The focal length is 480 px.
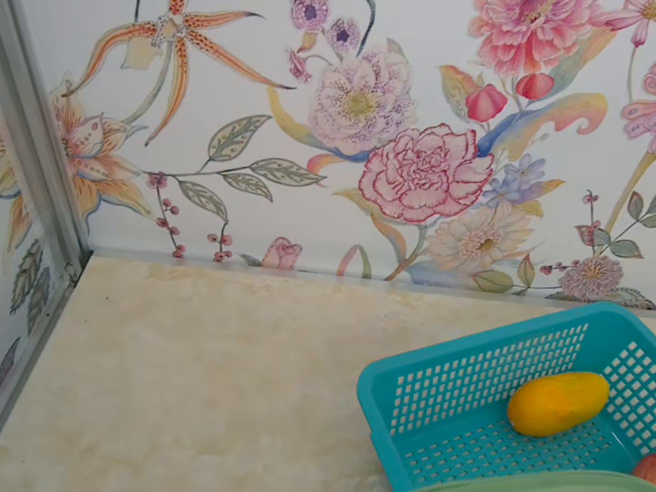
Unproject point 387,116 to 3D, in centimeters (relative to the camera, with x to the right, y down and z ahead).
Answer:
(6.7, -13.1, 55.0)

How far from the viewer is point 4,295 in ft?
1.790

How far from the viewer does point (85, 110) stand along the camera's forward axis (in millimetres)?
557

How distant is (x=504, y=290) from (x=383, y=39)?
0.387m

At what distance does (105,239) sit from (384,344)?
393 mm

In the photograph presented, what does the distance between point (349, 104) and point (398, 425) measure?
0.324m

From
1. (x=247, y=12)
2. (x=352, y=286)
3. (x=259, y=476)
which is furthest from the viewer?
(x=352, y=286)

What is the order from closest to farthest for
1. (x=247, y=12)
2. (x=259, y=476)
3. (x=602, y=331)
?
(x=259, y=476) < (x=247, y=12) < (x=602, y=331)

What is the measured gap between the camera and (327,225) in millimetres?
644

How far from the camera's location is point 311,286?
2.122 ft

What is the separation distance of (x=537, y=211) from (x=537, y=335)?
0.599 ft

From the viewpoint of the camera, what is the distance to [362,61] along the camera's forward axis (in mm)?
515

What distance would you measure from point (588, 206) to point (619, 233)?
7.1 centimetres

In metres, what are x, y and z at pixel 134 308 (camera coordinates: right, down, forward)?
(-0.229, 0.073, 0.582)

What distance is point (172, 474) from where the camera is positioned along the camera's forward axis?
1.456 feet

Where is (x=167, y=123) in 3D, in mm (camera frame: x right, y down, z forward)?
(-176, -124, 563)

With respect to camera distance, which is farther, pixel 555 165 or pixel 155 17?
pixel 555 165

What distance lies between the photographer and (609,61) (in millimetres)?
510

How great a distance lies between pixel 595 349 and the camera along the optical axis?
545 millimetres

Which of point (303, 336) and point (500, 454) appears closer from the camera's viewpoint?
point (500, 454)

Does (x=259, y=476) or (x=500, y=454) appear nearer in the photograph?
(x=259, y=476)

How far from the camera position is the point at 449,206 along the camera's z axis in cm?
62.1

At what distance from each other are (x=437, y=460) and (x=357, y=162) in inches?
12.89
